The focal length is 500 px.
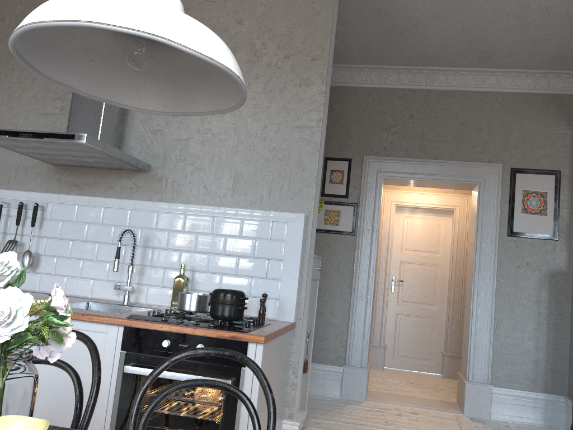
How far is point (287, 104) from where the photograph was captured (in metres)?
3.21

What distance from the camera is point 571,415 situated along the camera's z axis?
433 centimetres

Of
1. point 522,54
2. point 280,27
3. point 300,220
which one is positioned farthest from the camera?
point 522,54

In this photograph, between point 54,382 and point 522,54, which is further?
point 522,54

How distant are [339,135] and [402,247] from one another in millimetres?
2332

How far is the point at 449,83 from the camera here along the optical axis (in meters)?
5.04

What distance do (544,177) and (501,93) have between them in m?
0.93

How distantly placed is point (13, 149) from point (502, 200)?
13.5 feet

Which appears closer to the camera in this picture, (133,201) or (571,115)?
(133,201)

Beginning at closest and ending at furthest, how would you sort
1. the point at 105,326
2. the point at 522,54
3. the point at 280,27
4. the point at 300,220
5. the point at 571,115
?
1. the point at 105,326
2. the point at 300,220
3. the point at 280,27
4. the point at 522,54
5. the point at 571,115

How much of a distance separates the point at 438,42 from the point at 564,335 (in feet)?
9.55

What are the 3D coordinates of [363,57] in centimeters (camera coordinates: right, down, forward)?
(54, -154, 486)

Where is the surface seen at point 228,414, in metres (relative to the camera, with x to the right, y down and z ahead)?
(-0.36, 0.91, 2.25)

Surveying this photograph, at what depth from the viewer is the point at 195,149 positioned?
3266 millimetres

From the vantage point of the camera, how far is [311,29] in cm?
325

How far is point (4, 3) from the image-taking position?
3656 millimetres

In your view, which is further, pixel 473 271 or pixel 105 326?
pixel 473 271

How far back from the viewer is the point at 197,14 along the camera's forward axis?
339 centimetres

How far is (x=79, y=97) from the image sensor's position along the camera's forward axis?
318 centimetres

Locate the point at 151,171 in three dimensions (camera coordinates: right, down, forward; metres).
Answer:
(-1.04, -0.29, 3.29)

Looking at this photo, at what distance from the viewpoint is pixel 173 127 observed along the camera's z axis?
3311 millimetres

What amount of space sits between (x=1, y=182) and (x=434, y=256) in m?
5.15

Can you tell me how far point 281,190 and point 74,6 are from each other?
247cm
